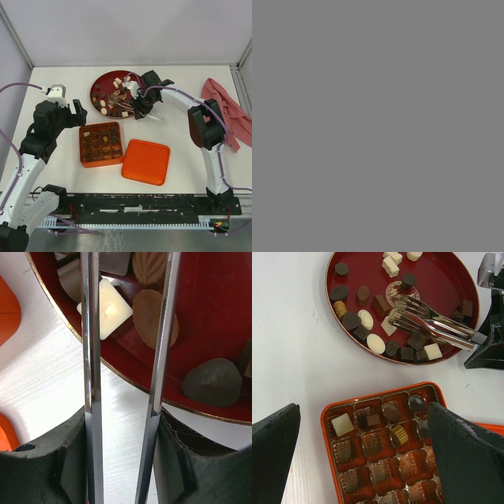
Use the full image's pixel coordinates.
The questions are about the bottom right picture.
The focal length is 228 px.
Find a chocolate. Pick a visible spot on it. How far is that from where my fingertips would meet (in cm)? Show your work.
Where the fingertips would meet: pixel (362, 407), depth ≈ 14.9 cm
Chocolate: pixel (376, 344), depth ≈ 38.8 cm
Ahead = object depth - fingertip depth = 38.8 - 14.9 = 23.9 cm
Right of the fingertips ≈ 2.1 cm
Down from the fingertips ≈ -7.7 cm
Distance = √(ahead² + right² + down²) = √(23.9² + 2.1² + (-7.7)²) = 25.2 cm
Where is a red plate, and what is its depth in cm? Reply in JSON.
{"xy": [441, 281], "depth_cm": 47.5}
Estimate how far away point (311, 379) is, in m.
0.369
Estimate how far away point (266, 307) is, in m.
0.388
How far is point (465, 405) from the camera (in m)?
0.408
